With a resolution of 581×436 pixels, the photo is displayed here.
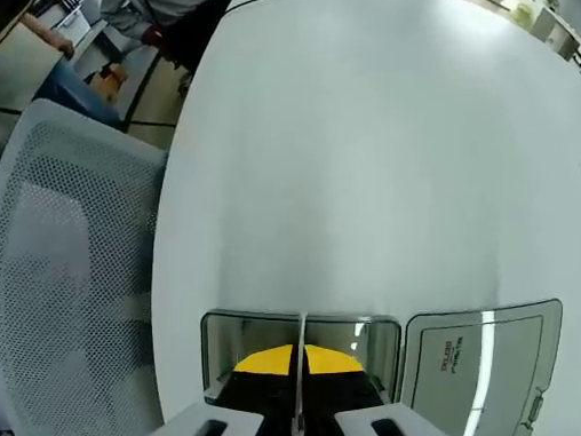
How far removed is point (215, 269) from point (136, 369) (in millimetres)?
155

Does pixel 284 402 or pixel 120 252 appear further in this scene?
pixel 120 252

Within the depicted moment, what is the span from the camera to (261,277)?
0.171 m

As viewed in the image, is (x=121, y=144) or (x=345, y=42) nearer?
(x=121, y=144)

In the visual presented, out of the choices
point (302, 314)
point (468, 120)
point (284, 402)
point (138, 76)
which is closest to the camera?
point (284, 402)

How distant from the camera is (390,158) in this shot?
183 millimetres

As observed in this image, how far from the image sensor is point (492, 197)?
0.163 metres

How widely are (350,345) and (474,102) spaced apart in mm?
280

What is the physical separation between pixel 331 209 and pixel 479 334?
13.6 cm

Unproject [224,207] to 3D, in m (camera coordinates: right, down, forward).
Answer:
(-0.053, -0.009, 0.189)

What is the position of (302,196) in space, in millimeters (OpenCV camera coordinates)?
(9, -17, 183)

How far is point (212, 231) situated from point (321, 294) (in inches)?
3.86

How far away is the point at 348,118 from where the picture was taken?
0.198m

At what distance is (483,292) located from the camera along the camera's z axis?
0.144 m

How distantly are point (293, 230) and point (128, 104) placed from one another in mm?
1732

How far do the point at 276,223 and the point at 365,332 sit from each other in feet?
0.327

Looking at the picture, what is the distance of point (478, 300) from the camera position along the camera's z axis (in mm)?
143

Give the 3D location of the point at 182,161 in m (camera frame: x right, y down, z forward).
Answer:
(-0.102, -0.055, 0.209)

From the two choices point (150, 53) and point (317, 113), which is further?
point (150, 53)

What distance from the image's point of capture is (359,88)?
0.677 feet

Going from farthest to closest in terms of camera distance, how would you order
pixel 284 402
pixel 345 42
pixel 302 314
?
pixel 345 42 → pixel 302 314 → pixel 284 402

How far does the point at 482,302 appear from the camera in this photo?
0.142 metres

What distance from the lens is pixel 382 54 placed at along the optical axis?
219 millimetres
